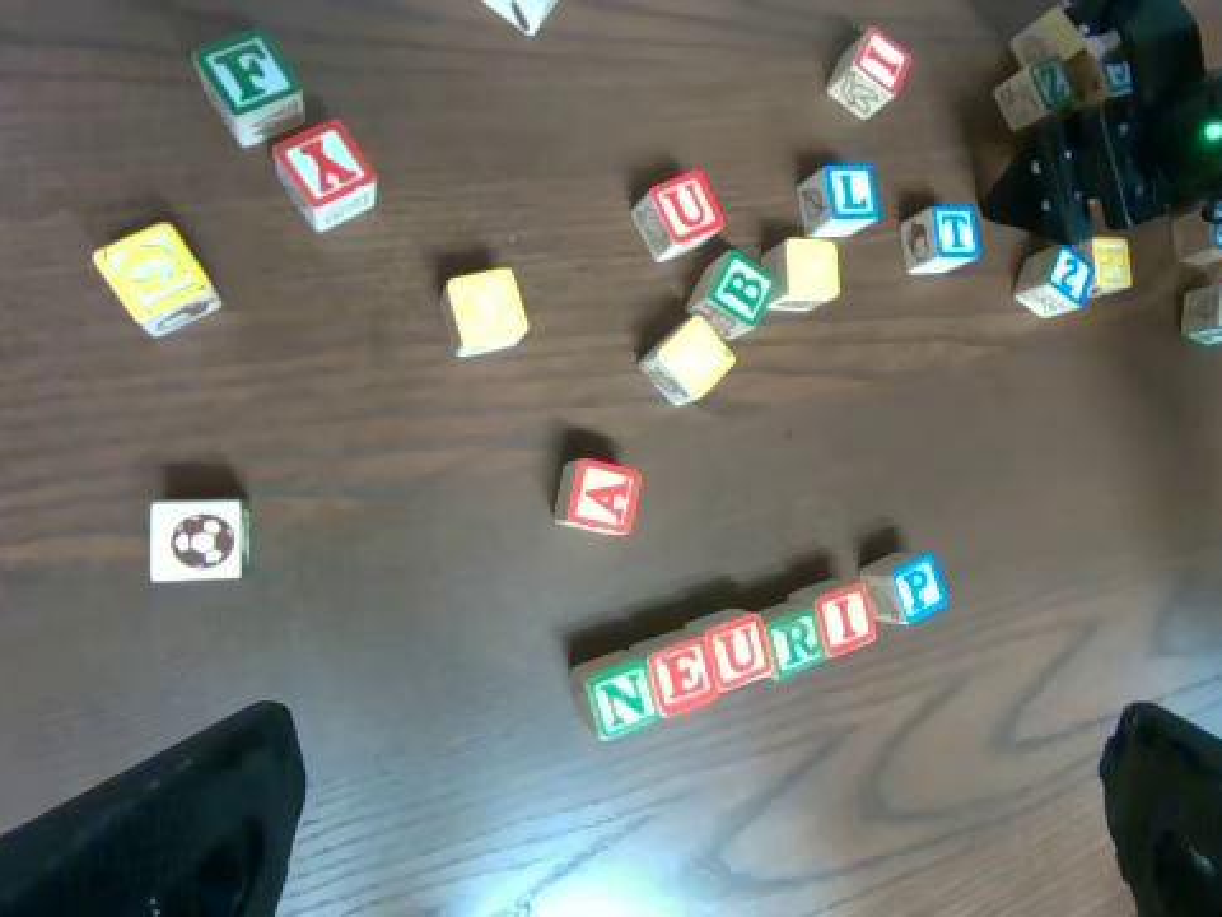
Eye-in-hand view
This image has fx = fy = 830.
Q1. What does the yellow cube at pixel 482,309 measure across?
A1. 3.3 cm

